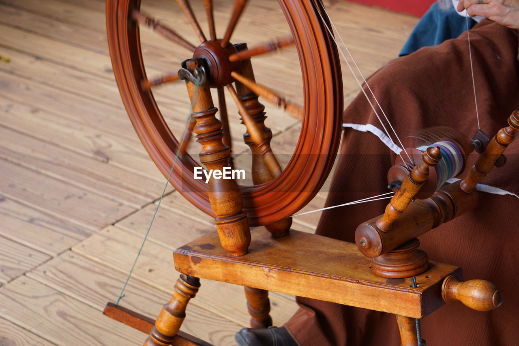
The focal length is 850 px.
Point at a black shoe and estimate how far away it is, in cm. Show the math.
Position in the image: (264, 337)
Endpoints: (234, 336), (293, 338)
Apparent size = √((293 − 234)² + (338 − 336)²) = 59 px
Actual size ≈ 11.4 cm
Distance from the camera = focal length × actual size ÷ apparent size = 850 × 11.4 ÷ 59 = 164.2 cm
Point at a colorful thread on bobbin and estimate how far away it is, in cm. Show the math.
Position in the image: (447, 160)
Endpoints: (444, 140), (450, 178)
Apparent size = √((450 − 444)² + (178 − 140)²) = 38 px
Actual size ≈ 6.1 cm
Distance from the camera = focal length × actual size ÷ apparent size = 850 × 6.1 ÷ 38 = 136.4 cm
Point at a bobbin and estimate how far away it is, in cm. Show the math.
Position in the image: (438, 172)
Endpoints: (388, 179), (467, 153)
Apparent size = √((467 − 388)² + (179 − 153)²) = 83 px
Actual size ≈ 13.1 cm
Distance from the camera = focal length × actual size ÷ apparent size = 850 × 13.1 ÷ 83 = 134.2 cm
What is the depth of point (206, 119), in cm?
142.6
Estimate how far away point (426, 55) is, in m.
1.712
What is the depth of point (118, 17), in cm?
152.2
